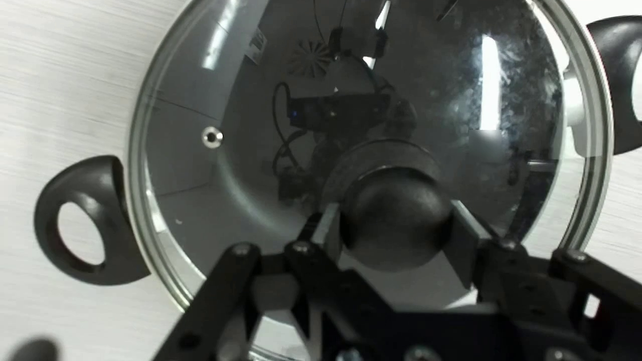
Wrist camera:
what depth is the spot at pixel (391, 250) at
around 15.3 centimeters

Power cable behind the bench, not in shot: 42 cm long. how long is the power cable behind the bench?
The power cable behind the bench is 42 cm long.

Can you see whether the short loop handle at (118, 246) or the spot at pixel (102, 72) is farther from the camera?
the spot at pixel (102, 72)

is the spot at pixel (109, 74) closer than 12 centimeters to the camera
Yes or no?
no

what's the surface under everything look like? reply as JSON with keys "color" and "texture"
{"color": "whitish", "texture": "faint streaky grain"}

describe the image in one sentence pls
A black gripper is at the round black knob of a clear lid on a dark pot with looped side handles, seen from above on a pale surface.

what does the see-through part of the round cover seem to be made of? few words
clear glass, by the look

